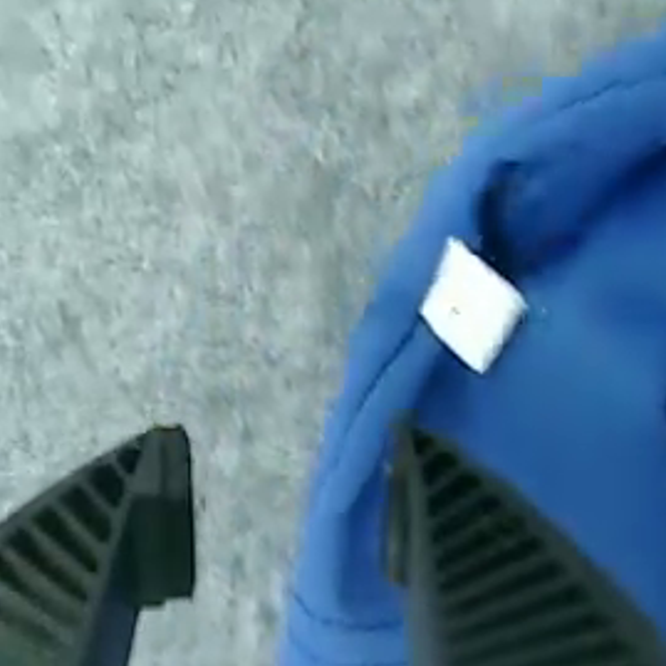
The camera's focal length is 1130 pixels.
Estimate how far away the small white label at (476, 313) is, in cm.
14.4
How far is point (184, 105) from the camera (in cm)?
20.2
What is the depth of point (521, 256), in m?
0.15
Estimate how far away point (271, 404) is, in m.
0.19
